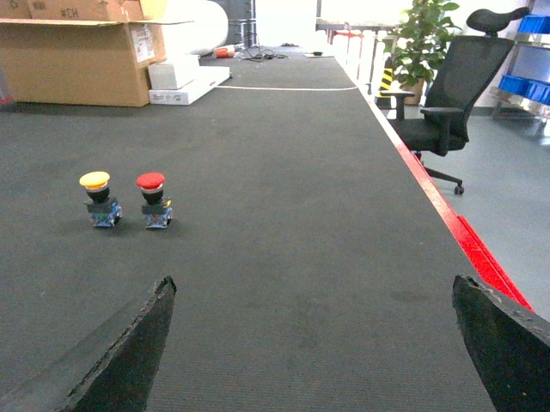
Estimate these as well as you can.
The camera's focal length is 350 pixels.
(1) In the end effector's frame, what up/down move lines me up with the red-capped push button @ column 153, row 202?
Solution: down by 16.3 centimetres
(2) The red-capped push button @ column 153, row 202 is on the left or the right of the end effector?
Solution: left
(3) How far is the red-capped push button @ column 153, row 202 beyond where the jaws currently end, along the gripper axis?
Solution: 35.5 centimetres
